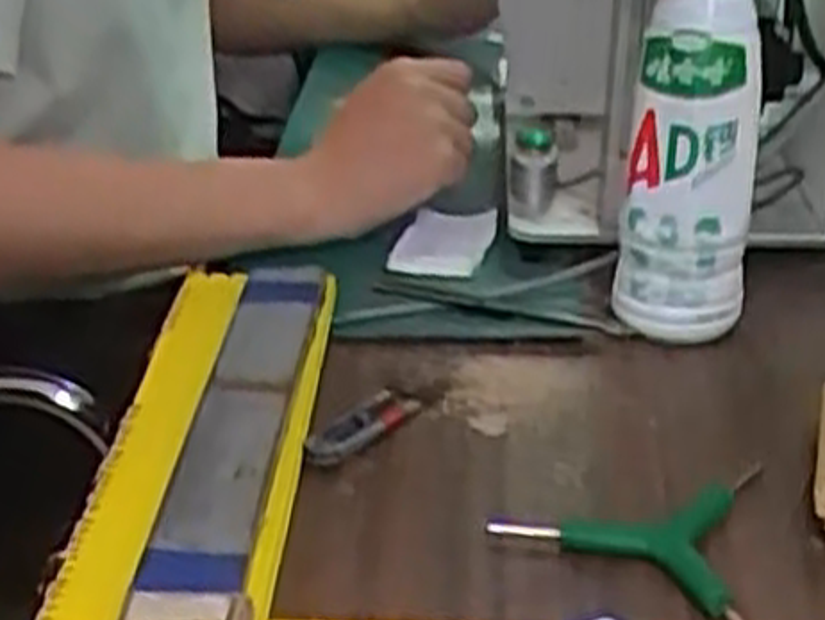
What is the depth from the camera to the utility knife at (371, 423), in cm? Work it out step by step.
Edge pixels: (306, 462), (412, 396)
Physical size parallel to the image plane ≈ 5.7 cm
Apparent size = √((412 - 306)² + (462 - 396)²) = 125 px
Focal length ≈ 1320 px
Depth = focal length · physical size / apparent size = 1320 · 5.7 / 125 = 60.2 cm
